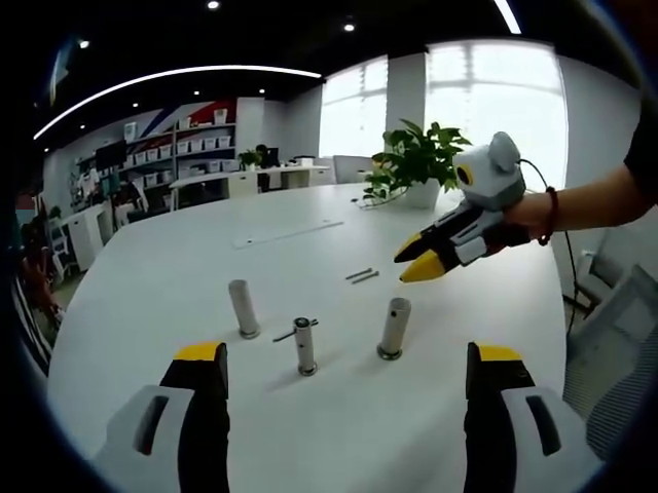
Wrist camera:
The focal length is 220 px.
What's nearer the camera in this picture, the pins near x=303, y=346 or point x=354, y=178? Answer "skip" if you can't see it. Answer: the pins near x=303, y=346
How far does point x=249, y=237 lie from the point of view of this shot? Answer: ~47.2cm
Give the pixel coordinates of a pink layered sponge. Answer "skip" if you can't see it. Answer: skip
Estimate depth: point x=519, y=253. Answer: ~45.4cm
